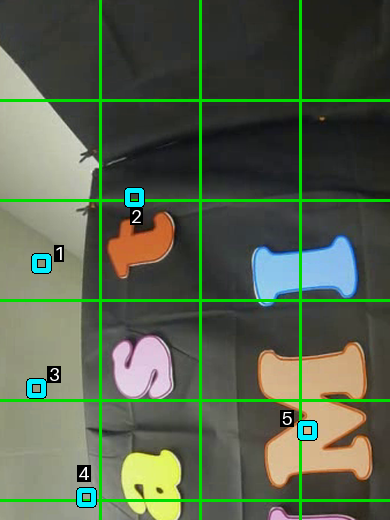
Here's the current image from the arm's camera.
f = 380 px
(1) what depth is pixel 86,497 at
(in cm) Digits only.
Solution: 237
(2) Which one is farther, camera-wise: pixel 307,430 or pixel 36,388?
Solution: pixel 36,388
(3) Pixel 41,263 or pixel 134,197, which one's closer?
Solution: pixel 134,197
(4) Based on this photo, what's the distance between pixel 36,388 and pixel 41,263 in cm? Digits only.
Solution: 94
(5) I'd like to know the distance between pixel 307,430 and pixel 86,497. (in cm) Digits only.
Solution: 240
